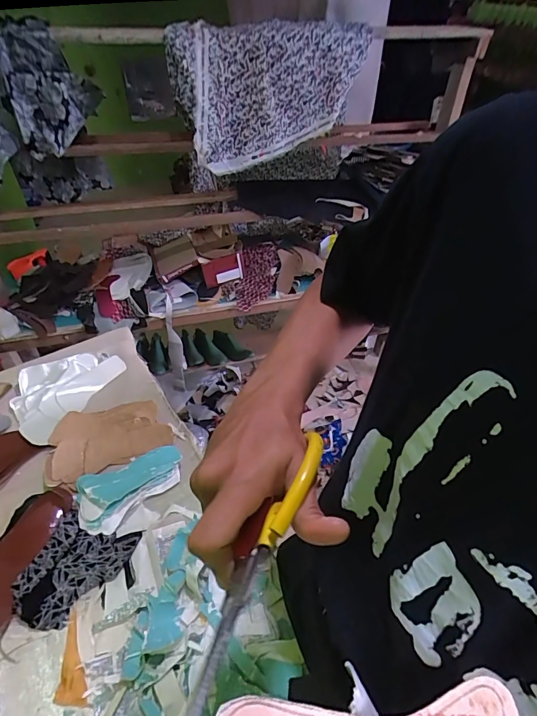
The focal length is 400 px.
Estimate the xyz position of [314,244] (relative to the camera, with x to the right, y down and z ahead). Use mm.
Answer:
(175, -432, 1539)

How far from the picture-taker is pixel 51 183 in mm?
1144

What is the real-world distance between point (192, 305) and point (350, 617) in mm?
1116

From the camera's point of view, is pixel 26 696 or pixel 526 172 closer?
pixel 526 172

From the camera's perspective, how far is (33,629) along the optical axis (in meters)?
0.568

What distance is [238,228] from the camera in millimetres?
1595

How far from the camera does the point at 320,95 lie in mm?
1079

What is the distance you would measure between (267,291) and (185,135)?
0.532 meters

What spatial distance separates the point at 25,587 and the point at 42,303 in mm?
878

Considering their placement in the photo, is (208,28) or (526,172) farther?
(208,28)

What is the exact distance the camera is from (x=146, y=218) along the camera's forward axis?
131.7cm

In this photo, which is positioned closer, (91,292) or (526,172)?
(526,172)

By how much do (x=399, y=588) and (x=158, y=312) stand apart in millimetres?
1143

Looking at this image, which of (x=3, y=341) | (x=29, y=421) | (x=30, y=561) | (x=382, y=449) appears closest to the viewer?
(x=382, y=449)

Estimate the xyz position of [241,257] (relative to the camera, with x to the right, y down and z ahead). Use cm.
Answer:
(-9.2, -34.0, 136.6)

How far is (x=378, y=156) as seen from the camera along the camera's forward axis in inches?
50.54

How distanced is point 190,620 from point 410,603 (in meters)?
0.437

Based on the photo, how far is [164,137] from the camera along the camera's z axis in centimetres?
104.2

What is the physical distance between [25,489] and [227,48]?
1.053 m

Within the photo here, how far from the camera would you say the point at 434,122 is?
1302 mm

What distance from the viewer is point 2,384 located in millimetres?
865

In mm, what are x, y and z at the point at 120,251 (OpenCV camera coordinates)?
(-515, -370, 1406)

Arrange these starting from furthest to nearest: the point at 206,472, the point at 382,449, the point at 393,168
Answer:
the point at 393,168 > the point at 382,449 > the point at 206,472
